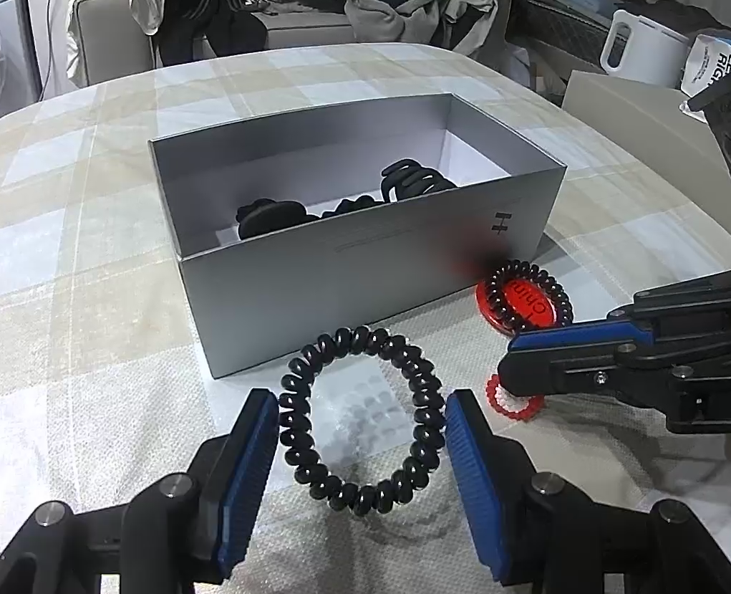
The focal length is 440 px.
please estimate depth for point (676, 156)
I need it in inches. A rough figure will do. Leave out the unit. 14
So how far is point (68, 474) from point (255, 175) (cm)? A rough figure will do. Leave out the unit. 17
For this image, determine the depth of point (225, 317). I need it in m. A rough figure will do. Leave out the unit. 0.15
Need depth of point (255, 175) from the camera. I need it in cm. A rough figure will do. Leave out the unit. 22
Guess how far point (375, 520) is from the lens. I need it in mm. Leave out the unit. 137
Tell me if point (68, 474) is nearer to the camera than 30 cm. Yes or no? Yes
